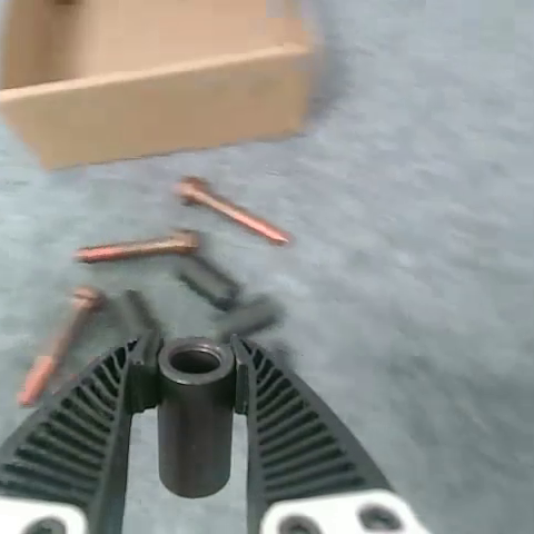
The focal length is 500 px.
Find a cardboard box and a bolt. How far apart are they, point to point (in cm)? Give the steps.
Cardboard box: at (105, 80), depth ≈ 28.4 cm
Bolt: at (194, 189), depth ≈ 31.3 cm
Gap in the image plane ≈ 7.4 cm
Depth gap = 31.3 − 28.4 = 2.9 cm
Total distance = √(gap in the image plane² + depth gap²) = √(7.4² + 2.9²) = 7.9 cm
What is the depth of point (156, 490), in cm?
24.9
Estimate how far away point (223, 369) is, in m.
0.121
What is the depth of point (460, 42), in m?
0.358
